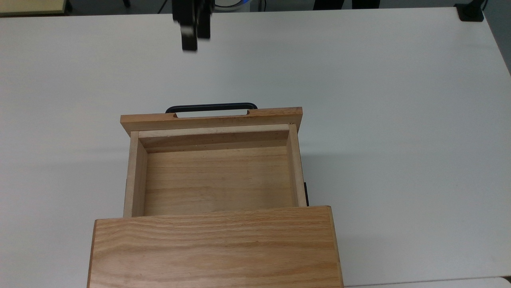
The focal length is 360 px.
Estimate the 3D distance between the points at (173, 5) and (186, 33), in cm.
4.5
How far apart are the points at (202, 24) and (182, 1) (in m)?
0.117
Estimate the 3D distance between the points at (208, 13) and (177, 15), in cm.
10.7
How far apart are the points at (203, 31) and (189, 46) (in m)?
0.089
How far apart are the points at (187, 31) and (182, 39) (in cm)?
1.3
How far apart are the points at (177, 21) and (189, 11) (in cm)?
2.3
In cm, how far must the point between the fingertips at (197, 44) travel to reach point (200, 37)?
3.9
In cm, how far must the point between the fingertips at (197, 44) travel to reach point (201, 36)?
3.9
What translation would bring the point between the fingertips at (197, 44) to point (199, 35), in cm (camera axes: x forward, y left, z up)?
3.1, 0.0, 2.5
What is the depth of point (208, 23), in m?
0.580
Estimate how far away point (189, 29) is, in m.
0.498
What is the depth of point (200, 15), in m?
0.576
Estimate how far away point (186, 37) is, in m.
0.505
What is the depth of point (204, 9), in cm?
57.4
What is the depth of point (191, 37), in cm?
50.4
